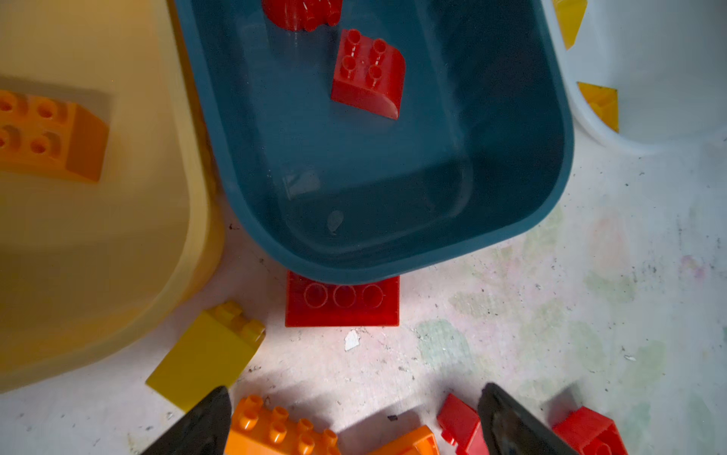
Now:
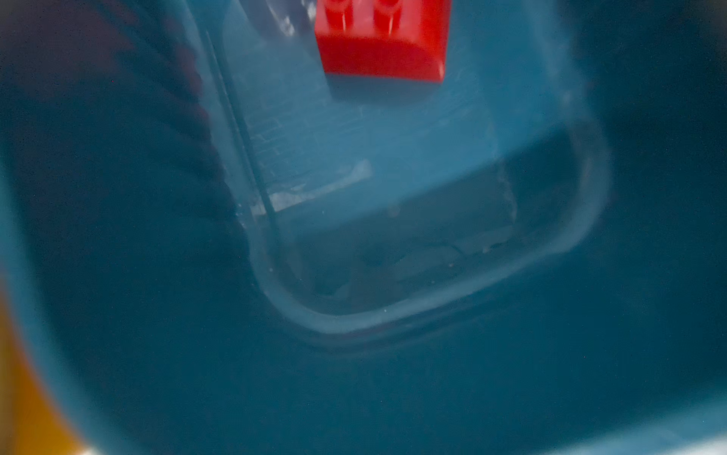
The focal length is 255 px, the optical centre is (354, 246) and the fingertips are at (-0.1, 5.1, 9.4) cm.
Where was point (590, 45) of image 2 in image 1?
[467, 118]
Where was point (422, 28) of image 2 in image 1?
[389, 90]
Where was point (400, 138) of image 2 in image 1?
[369, 147]
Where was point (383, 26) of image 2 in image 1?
[370, 84]
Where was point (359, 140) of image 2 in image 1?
[346, 145]
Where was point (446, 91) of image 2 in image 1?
[397, 126]
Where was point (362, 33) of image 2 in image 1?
[358, 85]
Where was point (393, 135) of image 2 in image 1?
[366, 145]
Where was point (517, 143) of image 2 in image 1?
[431, 162]
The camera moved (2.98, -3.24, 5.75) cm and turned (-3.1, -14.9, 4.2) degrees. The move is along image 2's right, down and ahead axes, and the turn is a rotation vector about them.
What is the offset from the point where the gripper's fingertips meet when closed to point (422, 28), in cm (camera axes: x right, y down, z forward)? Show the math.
Match in image 1: (389, 90)
Lens distortion: small, but non-square pixels can throw off triangulation
Estimated depth ≈ 8.0 cm
Right of the camera ≈ 2.1 cm
Down from the camera ≈ -6.4 cm
From the fingertips = (right, down, depth) - fingertips = (2.1, -6.4, 8.0) - (-0.1, 5.1, 9.4) = (2.2, -11.5, -1.4) cm
Would the fingertips close on that exact spot? no
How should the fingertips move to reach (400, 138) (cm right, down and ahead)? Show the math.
Match in image 1: (369, 147)
Lens distortion: small
Corrected for the turn = (369, 147) rotated by (3.1, 14.9, -4.2) degrees = (431, 122)
Parallax in x = 431 - 400 = 31 px
Pixels from centre = 431 - 354 = 77 px
Depth = (focal length · move right - pixels from centre · move ahead) / parallax = (255 · 2.98 - 77 · 5.75) / 31 = (759.9 - 442.75) / 31 = 317.15 / 31 = 10.2 cm
Right of the camera ≈ 1.8 cm
Down from the camera ≈ -4.0 cm
From the fingertips = (right, down, depth) - fingertips = (1.8, -4.0, 10.2) - (-0.1, 5.1, 9.4) = (1.9, -9.1, 0.8) cm
Would the fingertips close on that exact spot? no
